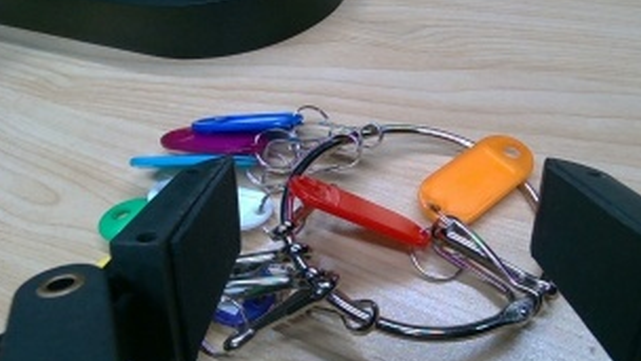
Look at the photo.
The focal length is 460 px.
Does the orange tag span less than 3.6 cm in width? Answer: yes
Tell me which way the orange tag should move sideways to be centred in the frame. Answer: left
